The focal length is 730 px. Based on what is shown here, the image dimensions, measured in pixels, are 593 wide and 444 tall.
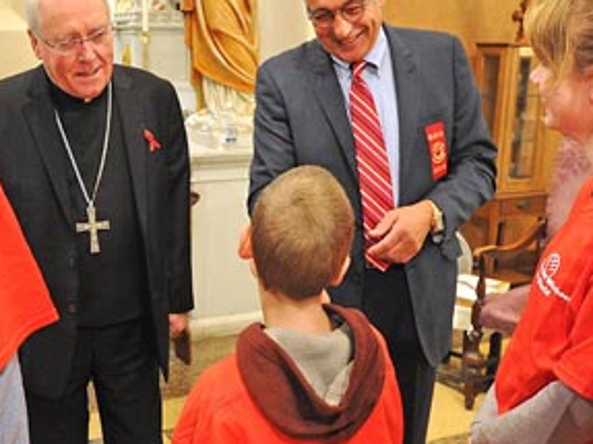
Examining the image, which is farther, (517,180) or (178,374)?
(517,180)

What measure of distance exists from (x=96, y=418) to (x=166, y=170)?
5.06ft

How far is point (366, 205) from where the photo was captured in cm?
171

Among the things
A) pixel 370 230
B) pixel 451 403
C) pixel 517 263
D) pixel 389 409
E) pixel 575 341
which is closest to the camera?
pixel 575 341

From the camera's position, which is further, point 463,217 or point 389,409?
point 463,217

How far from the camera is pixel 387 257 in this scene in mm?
1656

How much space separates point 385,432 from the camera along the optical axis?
1243mm

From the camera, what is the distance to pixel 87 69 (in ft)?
5.20

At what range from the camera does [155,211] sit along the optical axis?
1.77m

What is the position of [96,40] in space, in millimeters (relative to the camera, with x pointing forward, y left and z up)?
(1565, 442, 401)

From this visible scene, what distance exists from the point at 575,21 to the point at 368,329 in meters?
0.56

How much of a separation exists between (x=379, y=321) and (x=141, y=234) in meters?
0.60

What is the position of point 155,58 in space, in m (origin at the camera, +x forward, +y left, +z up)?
(4.21, 0.83, 0.96)

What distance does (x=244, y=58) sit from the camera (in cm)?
367

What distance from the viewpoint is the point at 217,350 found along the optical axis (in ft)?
11.8

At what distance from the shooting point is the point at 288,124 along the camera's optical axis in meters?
1.74

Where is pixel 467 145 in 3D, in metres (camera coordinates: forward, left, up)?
(1.80, -0.41, 0.19)

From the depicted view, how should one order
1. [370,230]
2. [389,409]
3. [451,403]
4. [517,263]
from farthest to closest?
[517,263] → [451,403] → [370,230] → [389,409]

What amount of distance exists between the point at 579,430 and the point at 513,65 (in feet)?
9.99

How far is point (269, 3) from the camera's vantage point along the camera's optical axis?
3919 mm

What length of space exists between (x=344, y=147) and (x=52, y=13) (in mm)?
715

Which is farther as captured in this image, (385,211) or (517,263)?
(517,263)

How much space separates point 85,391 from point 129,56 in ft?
9.54
